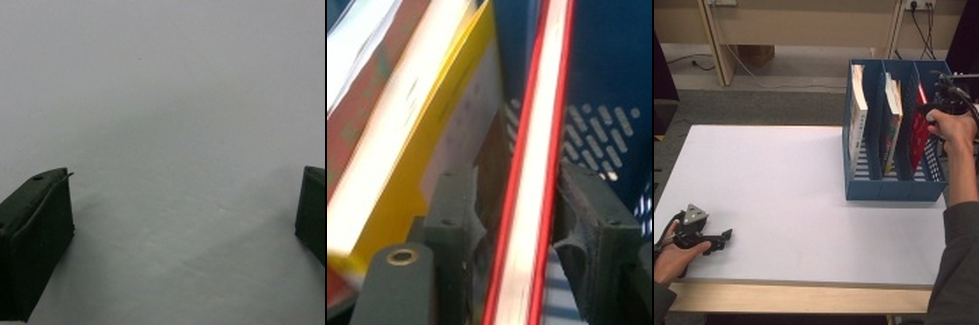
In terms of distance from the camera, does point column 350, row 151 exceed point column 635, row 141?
no

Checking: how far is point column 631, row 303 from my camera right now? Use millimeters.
71 mm

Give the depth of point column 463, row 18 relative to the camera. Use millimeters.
186 mm

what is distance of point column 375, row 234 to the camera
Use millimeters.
120 mm

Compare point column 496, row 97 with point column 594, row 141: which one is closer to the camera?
point column 496, row 97

